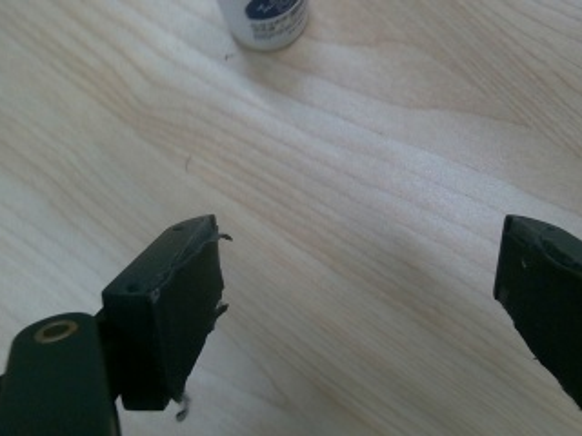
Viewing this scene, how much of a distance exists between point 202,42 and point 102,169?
0.195ft

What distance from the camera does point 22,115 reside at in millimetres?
154

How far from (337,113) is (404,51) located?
1.34 inches

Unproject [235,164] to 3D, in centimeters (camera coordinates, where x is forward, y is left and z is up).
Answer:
(14.6, 2.0, 2.0)

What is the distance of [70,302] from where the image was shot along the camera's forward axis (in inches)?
5.90

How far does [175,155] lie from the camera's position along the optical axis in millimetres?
148

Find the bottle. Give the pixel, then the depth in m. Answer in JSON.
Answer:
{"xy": [264, 22], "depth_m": 0.127}

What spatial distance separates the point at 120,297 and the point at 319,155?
3.64 inches

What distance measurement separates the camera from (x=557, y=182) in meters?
0.14

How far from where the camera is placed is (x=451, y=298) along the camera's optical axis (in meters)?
0.14

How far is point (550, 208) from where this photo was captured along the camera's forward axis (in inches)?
5.36

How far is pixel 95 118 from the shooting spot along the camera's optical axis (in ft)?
0.50

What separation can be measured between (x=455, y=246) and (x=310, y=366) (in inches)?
2.68

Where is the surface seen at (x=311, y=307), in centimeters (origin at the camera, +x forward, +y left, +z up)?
(14.2, -0.8, -3.2)

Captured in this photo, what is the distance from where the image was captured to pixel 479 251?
138 millimetres
